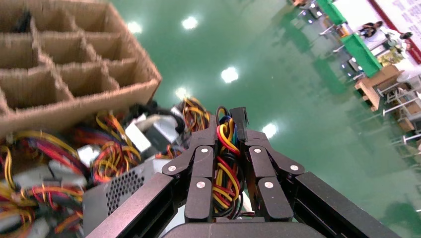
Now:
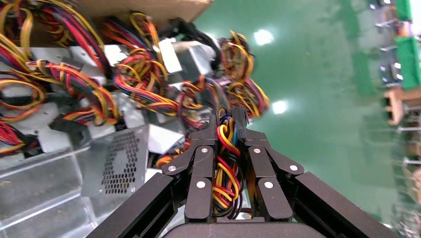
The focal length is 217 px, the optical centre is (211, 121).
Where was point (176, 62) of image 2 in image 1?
[144, 139]
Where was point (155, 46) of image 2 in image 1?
[121, 134]
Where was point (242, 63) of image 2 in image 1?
[201, 120]
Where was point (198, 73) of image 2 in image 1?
[167, 141]
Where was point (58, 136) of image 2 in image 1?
out of view
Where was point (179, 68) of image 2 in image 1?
[149, 144]
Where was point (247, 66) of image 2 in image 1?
[207, 122]
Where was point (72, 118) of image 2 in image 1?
[62, 226]
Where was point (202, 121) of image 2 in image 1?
hidden
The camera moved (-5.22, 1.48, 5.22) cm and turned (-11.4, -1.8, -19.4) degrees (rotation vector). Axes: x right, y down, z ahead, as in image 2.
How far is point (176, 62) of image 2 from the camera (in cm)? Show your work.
In image 1: (144, 139)
Lens distortion: small
Corrected for the turn = (144, 139) rotated by (11.4, 1.8, 19.4) degrees = (156, 74)
Shift in x = 156 - 176 = -20 px
Pixels from centre = 156 - 211 = -55 px
Depth = (focal length · move right - pixels from centre · move ahead) / shift = (217 · (-5.22) - (-55) · 5.22) / (-20) = (-1132.74 - (-287.1)) / (-20) = -845.64 / (-20) = 42.3 cm
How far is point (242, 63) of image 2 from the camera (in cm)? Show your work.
In image 1: (201, 120)
Lens distortion: small
Corrected for the turn = (201, 120) rotated by (11.4, 1.8, 19.4) degrees = (216, 75)
Shift in x = 216 - 242 = -26 px
Pixels from centre = 216 - 211 = 5 px
Depth = (focal length · move right - pixels from centre · move ahead) / shift = (217 · (-5.22) - 5 · 5.22) / (-26) = (-1132.74 - 26.1) / (-26) = -1158.84 / (-26) = 44.6 cm
